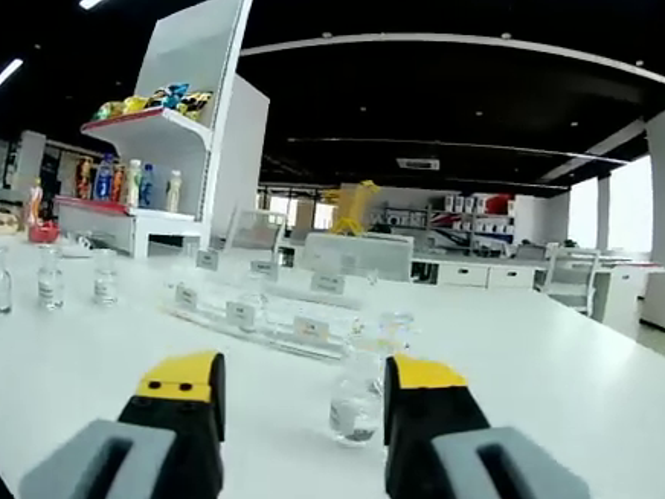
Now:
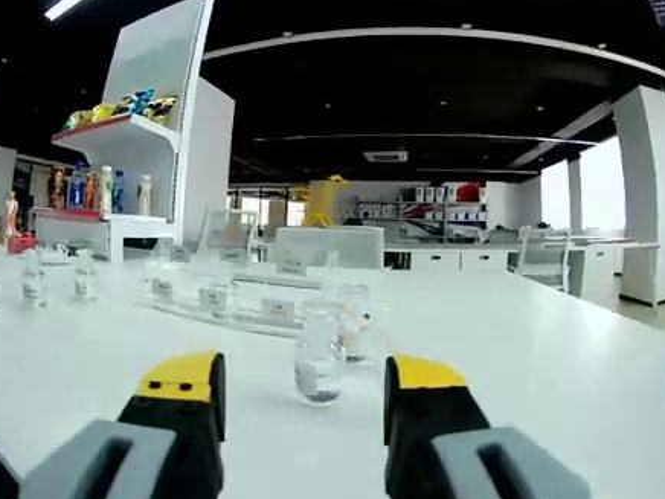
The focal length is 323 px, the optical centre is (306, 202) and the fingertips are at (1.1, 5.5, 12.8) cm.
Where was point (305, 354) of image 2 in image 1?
[344, 391]
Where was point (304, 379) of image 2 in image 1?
[340, 416]
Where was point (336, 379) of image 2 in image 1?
[373, 417]
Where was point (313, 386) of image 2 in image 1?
[350, 425]
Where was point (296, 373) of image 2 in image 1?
[332, 409]
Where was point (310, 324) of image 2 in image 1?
[352, 360]
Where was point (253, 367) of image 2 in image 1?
[283, 392]
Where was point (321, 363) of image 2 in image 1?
[359, 401]
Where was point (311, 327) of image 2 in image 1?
[354, 364]
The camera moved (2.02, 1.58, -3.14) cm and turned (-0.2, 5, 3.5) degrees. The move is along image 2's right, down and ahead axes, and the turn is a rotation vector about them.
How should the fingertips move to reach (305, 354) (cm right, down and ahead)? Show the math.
Same point in image 1: (344, 391)
Lens distortion: too large to triangulate
Estimated depth: about 24.9 cm
Right of the camera: about 0.0 cm
Down from the camera: about 12.8 cm
Offset = (right, down, depth) - fingertips = (0.0, 12.8, 24.9) - (1.1, 5.5, 12.8) = (-1.1, 7.3, 12.1) cm
If I closed now, would that point be between the fingertips? no
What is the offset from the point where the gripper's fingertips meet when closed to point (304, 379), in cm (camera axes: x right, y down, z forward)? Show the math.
Same point in image 1: (340, 416)
Lens distortion: too large to triangulate
Estimated depth: about 24.5 cm
Right of the camera: about -0.2 cm
Down from the camera: about 15.1 cm
Offset = (right, down, depth) - fingertips = (-0.2, 15.1, 24.5) - (1.1, 5.5, 12.8) = (-1.3, 9.6, 11.7) cm
If I closed now, would that point be between the fingertips? no
